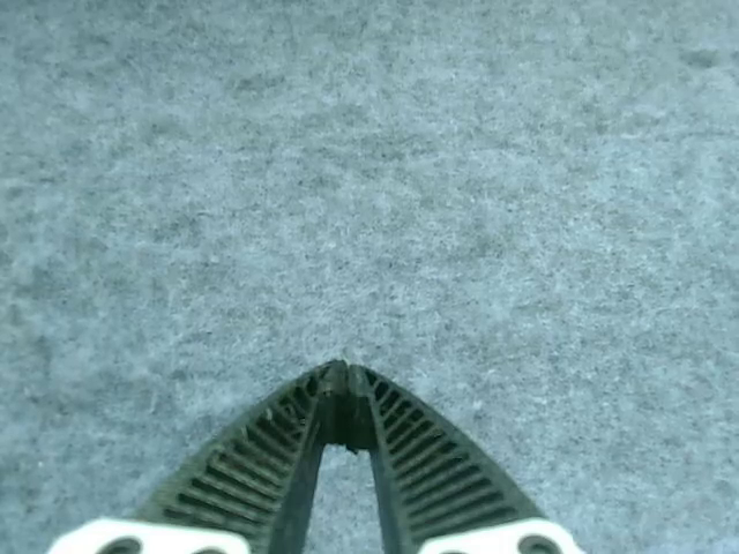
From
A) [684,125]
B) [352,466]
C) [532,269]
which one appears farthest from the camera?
[684,125]

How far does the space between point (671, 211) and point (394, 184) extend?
9.8 centimetres

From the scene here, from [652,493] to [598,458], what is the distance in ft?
0.056

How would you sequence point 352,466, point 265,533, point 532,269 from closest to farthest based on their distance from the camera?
point 265,533 < point 352,466 < point 532,269

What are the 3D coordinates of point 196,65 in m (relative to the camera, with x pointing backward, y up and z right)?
(-0.195, 0.079, -0.069)

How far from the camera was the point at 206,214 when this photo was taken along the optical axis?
0.173 metres

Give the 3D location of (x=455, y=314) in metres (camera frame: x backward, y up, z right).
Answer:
(-0.166, -0.012, 0.023)

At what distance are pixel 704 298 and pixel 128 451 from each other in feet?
0.601

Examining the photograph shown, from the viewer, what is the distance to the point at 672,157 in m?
0.192

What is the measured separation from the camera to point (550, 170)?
187 mm

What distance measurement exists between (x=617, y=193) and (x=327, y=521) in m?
0.144

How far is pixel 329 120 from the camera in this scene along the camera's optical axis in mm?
190

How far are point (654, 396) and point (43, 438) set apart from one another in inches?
7.04

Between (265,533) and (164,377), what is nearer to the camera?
(265,533)

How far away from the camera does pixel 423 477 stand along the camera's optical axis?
90 millimetres

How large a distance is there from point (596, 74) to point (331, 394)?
169 millimetres

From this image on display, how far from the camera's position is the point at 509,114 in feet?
0.641

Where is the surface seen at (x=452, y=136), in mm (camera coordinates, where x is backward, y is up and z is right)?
(-190, 51, 25)

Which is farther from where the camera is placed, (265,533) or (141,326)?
(141,326)

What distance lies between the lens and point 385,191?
0.180m

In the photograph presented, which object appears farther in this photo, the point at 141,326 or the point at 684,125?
the point at 684,125

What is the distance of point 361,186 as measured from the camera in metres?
0.181

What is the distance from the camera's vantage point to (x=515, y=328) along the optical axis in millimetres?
165
